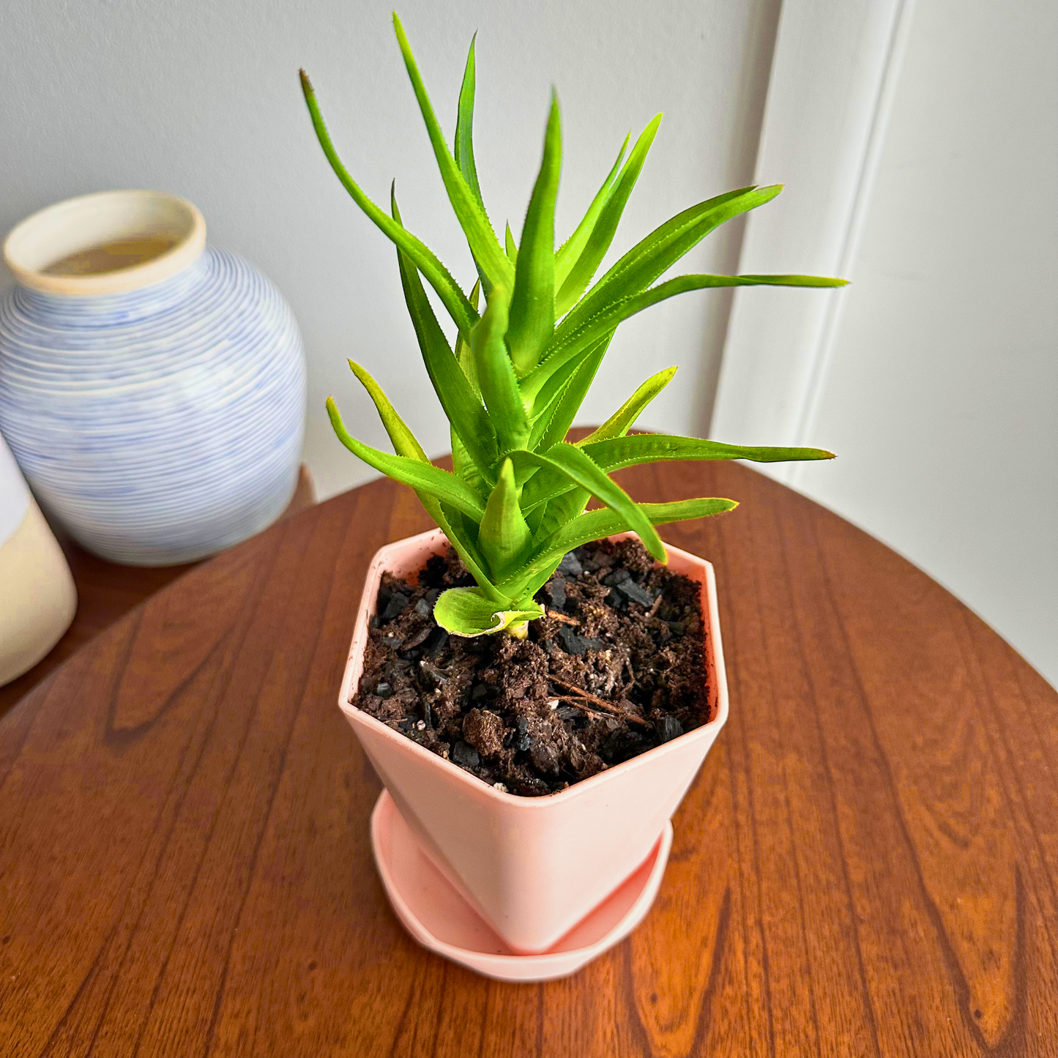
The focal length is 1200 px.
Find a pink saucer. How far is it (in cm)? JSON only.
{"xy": [473, 932], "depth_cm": 45.8}
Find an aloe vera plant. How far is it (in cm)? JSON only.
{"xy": [539, 370], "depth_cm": 35.1}
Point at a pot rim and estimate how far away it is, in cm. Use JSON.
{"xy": [583, 783], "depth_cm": 36.1}
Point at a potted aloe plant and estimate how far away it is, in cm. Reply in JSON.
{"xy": [518, 567], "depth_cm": 39.2}
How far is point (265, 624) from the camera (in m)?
0.57
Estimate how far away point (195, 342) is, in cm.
62.0
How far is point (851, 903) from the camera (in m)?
0.45
